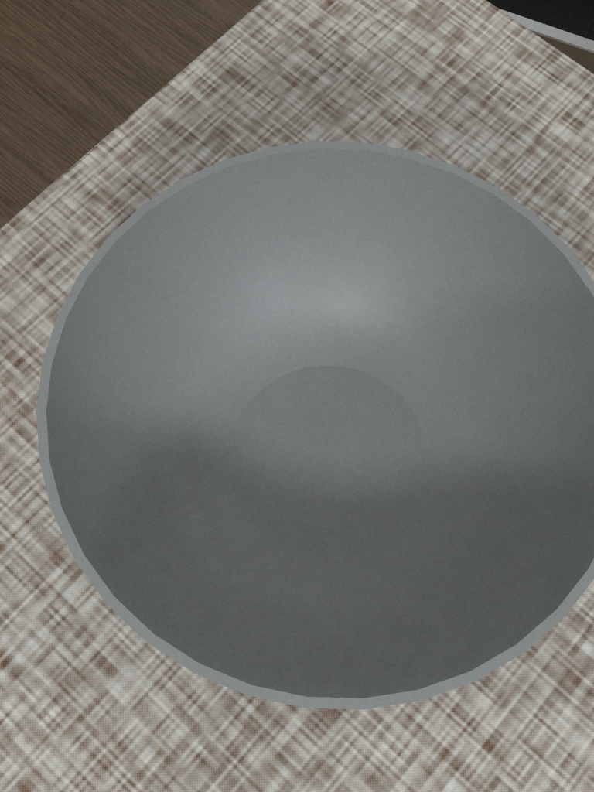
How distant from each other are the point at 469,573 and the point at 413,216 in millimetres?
128

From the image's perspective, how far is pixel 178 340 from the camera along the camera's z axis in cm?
36.1

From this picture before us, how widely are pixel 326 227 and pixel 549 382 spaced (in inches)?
3.88

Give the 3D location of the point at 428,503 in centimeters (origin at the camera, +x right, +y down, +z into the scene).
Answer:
(4.8, 4.0, 36.1)

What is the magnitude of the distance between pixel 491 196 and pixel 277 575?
0.497 ft

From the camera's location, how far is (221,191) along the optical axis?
339 mm

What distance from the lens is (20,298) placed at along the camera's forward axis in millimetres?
392

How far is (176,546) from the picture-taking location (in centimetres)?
33.9

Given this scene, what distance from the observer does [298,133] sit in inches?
16.59

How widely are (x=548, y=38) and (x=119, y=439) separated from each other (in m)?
0.609

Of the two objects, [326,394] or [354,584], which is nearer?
[354,584]

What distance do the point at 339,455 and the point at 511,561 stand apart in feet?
0.250

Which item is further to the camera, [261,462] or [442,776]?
[261,462]

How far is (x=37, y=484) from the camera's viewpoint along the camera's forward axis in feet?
1.201

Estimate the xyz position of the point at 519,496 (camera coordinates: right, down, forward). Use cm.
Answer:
(7.8, 3.5, 34.3)

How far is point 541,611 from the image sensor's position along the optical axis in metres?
0.290

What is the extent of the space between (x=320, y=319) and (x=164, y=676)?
14.5 cm

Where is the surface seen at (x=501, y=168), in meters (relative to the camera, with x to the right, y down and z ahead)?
(0.087, -0.097, 0.417)

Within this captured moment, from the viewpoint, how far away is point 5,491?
36.5cm

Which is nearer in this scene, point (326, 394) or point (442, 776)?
point (442, 776)

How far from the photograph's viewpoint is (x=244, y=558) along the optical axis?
350mm
